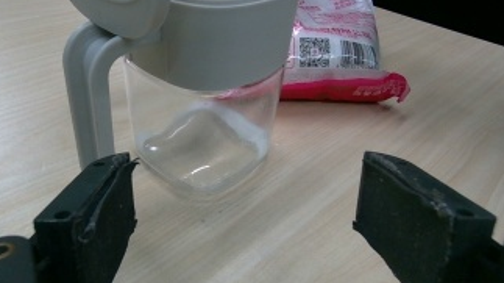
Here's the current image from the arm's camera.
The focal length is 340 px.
(1) Give me the range from the camera to the barcode located at x=359, y=53.
Solution: 24.1 centimetres
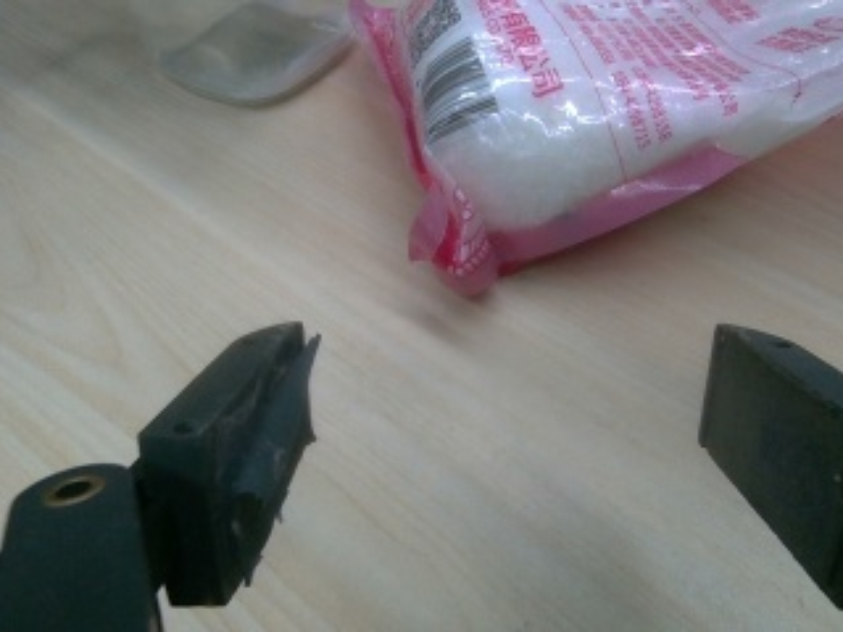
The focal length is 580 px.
(2) Give me the range from the camera to the bag.
Solution: 14.2 centimetres
